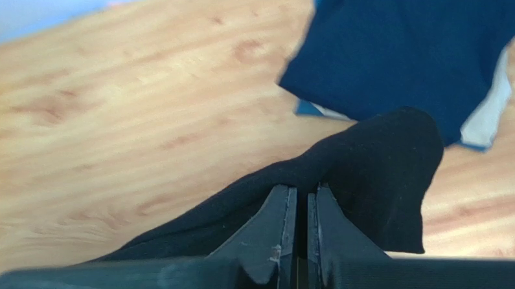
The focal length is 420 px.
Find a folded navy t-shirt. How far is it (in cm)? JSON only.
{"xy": [403, 30], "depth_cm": 46.9}
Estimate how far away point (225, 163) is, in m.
0.56
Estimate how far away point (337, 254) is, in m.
0.08
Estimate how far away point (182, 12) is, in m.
0.64
